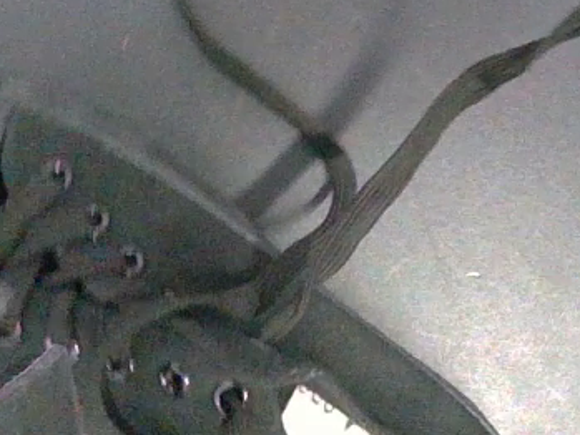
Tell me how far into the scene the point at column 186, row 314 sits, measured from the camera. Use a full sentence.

The camera is separated from the point at column 186, row 314 by 18.4 cm.

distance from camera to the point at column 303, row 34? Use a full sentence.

The point at column 303, row 34 lies at roughly 24.1 cm from the camera.

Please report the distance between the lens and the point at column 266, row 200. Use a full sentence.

The distance between the lens and the point at column 266, row 200 is 23.7 cm.

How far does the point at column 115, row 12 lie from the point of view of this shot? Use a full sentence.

From where the picture was taken, the point at column 115, row 12 is about 23.4 cm away.

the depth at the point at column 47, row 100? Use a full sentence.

The picture puts the point at column 47, row 100 at a depth of 23.1 cm.

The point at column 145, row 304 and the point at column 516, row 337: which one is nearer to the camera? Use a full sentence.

Of the point at column 145, row 304 and the point at column 516, row 337, the lower depth value goes to the point at column 145, row 304.

